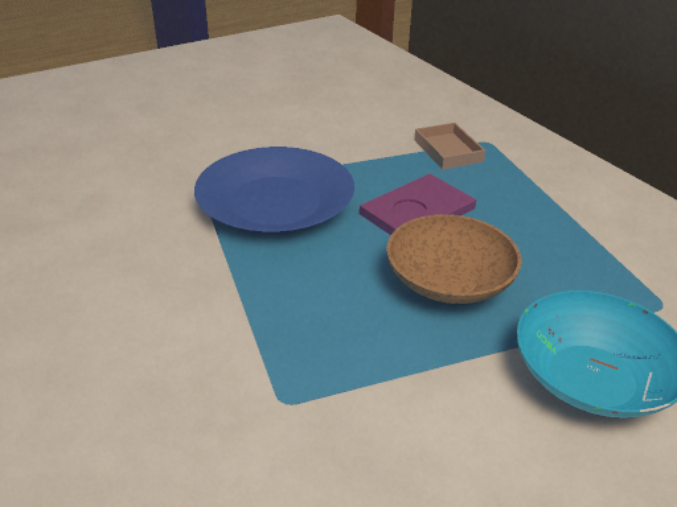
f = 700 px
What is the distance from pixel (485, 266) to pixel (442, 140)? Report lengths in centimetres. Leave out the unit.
28
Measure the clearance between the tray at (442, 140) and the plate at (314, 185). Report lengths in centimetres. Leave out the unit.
13
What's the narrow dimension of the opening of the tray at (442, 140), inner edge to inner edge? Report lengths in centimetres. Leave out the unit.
5
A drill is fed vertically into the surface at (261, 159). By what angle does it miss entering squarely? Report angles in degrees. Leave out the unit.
31
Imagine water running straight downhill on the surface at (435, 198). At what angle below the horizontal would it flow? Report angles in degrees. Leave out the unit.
0
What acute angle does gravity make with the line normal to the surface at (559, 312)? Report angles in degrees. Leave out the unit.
50
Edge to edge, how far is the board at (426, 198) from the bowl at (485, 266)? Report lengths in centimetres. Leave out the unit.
2
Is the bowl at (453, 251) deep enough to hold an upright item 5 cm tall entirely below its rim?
no
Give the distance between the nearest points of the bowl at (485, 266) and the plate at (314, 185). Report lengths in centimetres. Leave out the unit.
8
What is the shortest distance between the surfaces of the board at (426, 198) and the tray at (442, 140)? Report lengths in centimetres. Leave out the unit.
4
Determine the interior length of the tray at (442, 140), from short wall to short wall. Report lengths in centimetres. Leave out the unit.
8
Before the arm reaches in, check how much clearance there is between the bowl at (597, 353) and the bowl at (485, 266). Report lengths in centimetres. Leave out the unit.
3
